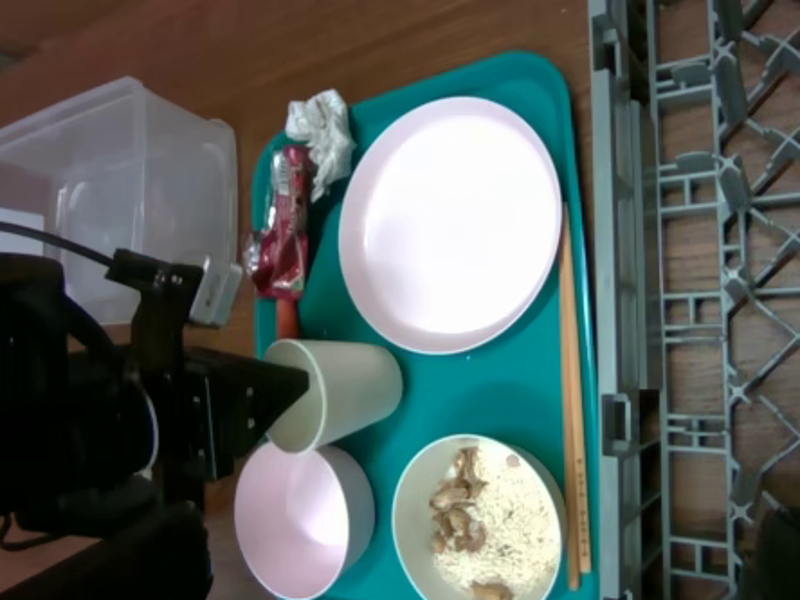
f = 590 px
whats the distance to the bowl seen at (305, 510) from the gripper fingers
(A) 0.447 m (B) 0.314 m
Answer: A
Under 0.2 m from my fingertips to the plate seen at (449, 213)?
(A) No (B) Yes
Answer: A
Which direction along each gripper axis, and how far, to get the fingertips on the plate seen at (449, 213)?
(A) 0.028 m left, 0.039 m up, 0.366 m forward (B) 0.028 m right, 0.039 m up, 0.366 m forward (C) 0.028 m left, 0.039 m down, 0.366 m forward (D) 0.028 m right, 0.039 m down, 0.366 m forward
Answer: C
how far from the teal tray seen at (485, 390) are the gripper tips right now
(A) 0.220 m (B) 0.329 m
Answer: B
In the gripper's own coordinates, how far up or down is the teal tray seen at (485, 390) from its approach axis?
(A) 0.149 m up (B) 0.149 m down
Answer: B
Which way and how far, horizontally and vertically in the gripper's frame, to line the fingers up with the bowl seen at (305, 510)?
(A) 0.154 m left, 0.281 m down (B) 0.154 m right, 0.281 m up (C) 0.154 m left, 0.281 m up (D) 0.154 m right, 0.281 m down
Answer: A
